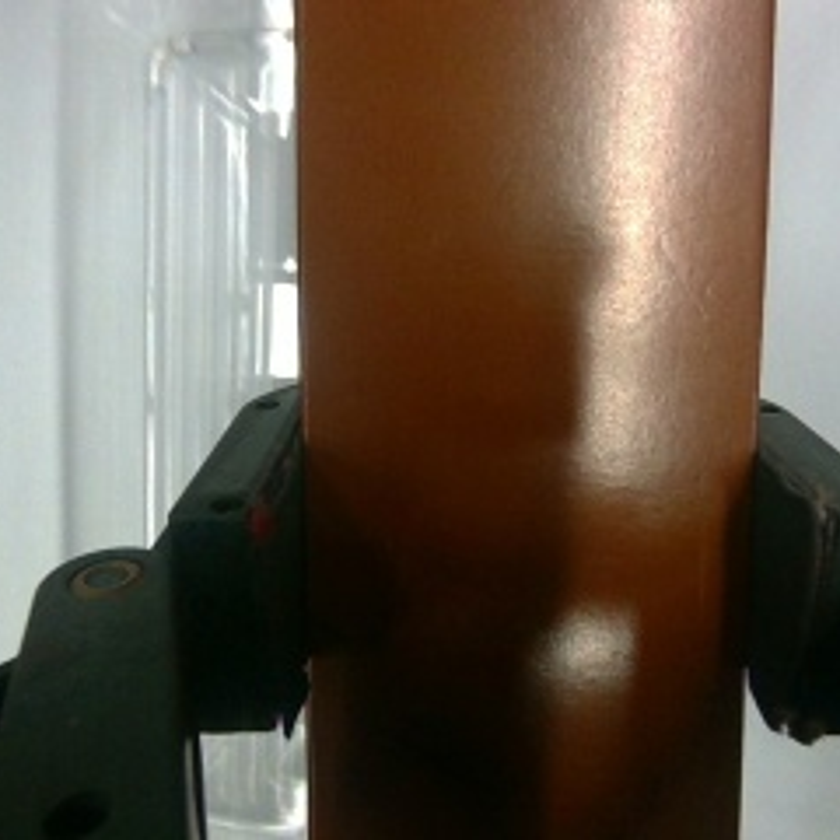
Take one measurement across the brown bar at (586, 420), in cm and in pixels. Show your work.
Physical span: about 4.9 cm
Edges: (309, 420), (750, 420)
Span in the image = 750 - 309 = 441 px
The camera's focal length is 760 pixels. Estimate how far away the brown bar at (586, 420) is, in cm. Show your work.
Depth = focal length * physical span / span in the image = 760 * 4.9 / 441 = 8.4 cm
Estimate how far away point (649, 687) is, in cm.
8.4
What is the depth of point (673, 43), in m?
0.077
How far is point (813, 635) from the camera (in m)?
0.075
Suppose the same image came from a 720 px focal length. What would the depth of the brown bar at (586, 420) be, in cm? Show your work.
Depth = focal length * physical span / span in the image = 720 * 4.9 / 441 = 8.0 cm
